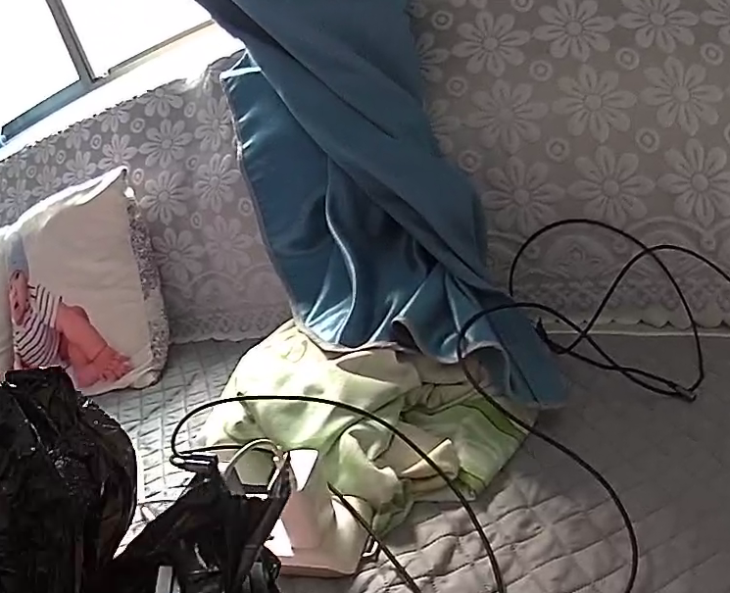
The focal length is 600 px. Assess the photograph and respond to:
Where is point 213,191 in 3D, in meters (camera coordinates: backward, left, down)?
(-0.965, 0.241, -0.177)

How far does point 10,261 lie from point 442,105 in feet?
2.811

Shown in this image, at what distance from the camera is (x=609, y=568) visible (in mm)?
388

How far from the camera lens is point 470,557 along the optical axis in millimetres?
432

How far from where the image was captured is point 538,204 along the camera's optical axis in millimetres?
746

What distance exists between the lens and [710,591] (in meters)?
0.340

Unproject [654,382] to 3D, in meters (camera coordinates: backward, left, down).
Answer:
(-0.598, -0.318, 0.074)

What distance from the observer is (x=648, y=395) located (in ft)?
1.906

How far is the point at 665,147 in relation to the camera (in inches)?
26.02

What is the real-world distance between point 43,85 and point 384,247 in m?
1.495

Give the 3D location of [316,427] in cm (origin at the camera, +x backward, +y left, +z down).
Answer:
(-53.9, 4.3, 11.9)

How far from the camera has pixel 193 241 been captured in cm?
99.2

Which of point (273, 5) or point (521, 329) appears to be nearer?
point (521, 329)

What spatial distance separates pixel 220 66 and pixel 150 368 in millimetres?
525

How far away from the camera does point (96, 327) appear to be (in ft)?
3.023

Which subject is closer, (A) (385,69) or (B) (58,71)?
(A) (385,69)

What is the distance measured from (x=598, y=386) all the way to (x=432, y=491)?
0.236 meters

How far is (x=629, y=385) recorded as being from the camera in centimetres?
60.4

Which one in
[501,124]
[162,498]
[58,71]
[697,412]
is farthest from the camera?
[58,71]

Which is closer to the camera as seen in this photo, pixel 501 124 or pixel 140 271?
pixel 501 124

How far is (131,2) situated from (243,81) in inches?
36.30

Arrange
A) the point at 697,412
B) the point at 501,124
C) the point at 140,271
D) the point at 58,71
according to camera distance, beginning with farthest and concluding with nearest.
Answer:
the point at 58,71, the point at 140,271, the point at 501,124, the point at 697,412

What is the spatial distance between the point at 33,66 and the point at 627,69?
5.585 feet
